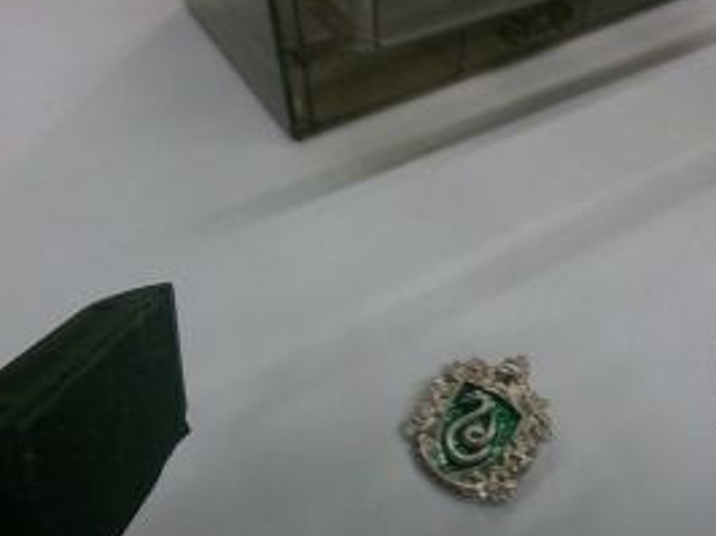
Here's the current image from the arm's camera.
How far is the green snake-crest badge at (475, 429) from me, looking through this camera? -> It's roughly 15.2 cm from the lens.
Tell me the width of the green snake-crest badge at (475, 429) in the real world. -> Maybe 3.1 cm.
